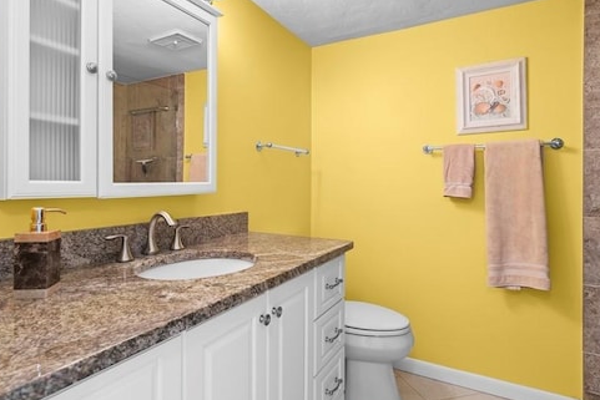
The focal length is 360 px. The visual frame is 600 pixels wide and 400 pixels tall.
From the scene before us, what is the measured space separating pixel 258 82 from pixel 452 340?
190cm

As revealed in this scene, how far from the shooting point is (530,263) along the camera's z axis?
6.41ft

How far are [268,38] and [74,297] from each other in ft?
5.85

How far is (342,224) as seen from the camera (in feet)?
8.29

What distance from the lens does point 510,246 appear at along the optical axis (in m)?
2.01

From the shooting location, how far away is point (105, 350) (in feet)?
1.85

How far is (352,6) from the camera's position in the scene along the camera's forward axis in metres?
2.00

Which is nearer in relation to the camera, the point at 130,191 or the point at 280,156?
the point at 130,191

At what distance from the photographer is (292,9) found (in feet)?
6.64

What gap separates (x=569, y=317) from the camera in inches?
77.9

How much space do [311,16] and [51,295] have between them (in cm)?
197

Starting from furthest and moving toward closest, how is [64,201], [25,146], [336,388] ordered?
[336,388]
[64,201]
[25,146]

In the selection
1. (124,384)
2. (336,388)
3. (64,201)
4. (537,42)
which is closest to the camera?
(124,384)

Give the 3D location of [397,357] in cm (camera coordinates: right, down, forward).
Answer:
(47, 76, 183)

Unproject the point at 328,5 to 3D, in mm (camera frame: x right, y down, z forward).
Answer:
(158, -1101, 1987)

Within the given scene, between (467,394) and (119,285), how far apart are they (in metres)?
2.05

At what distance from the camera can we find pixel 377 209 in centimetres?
241

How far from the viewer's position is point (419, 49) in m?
2.25

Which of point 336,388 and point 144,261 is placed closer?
point 144,261

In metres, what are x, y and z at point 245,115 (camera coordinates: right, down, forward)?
(-0.30, -0.46, 1.90)

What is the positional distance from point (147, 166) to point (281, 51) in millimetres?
1336

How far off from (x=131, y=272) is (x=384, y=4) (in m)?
1.87
